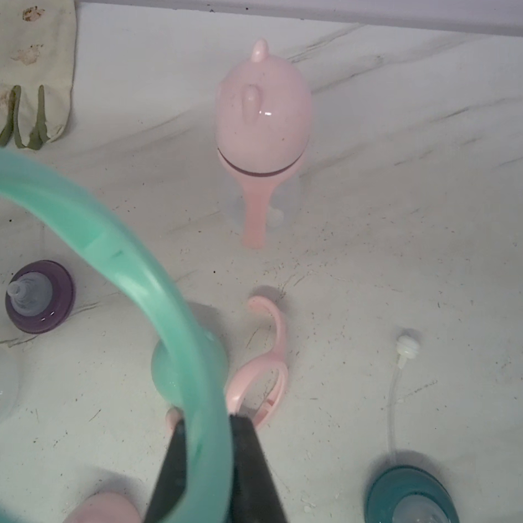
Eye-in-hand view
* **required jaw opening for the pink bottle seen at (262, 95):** 61 millimetres.
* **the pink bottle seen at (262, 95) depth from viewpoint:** 225 millimetres.
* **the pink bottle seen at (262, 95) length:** 134 millimetres.
